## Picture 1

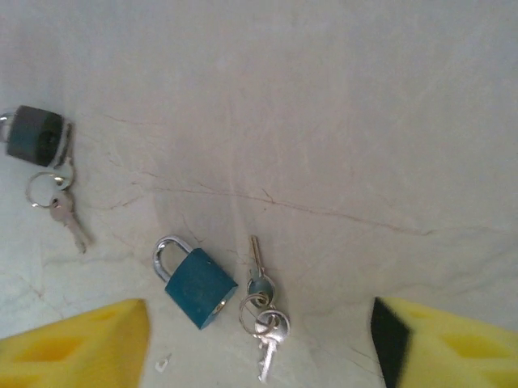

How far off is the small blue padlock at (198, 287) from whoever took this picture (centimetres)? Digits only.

13.2

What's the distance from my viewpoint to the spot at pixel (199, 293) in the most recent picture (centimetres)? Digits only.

13.1

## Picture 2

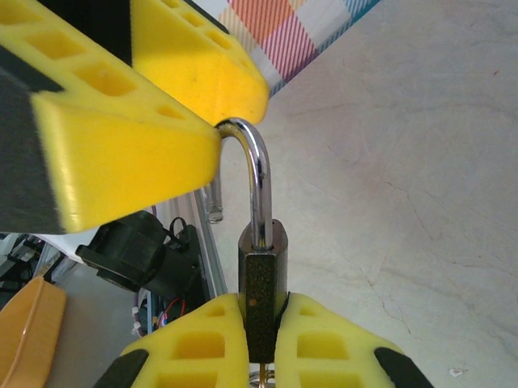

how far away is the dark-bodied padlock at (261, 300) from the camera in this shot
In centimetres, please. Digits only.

7.3

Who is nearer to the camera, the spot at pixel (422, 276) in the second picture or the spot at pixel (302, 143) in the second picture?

spot at pixel (422, 276) in the second picture

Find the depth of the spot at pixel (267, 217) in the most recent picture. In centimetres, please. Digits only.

7.4

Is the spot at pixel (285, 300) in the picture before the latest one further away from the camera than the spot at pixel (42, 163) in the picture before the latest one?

no

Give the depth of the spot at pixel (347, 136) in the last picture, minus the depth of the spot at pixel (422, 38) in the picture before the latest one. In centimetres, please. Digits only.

30.0

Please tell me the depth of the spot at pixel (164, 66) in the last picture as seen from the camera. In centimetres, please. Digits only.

12.1

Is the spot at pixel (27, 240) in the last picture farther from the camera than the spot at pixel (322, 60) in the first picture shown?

yes

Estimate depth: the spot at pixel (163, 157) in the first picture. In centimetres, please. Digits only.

15.9

